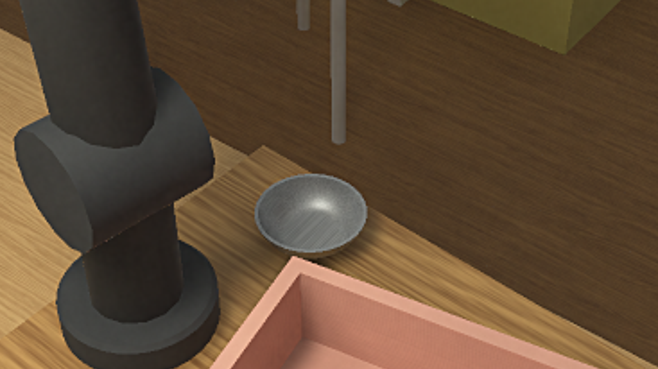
(1) Guess how far the surface at (230, 120) is from the lens. Roughly is fine. Tell me briefly.
Solution: About 2.6 metres from the camera.
(2) What distance separates the bowl at pixel (311, 215) from the surface at (587, 308)? Roughly is fine. Tell me briefly.
Solution: Best guess: 1.2 metres.
(3) Depth to the surface at (33, 24), please. Roughly is fine. Tell me briefly.
Solution: Roughly 0.8 metres from the viewpoint.
(4) Now determine: the bowl at pixel (311, 215) or the surface at (253, 61), which is farther from the camera? Answer in a sentence.
Solution: The surface at (253, 61) sits farther back.
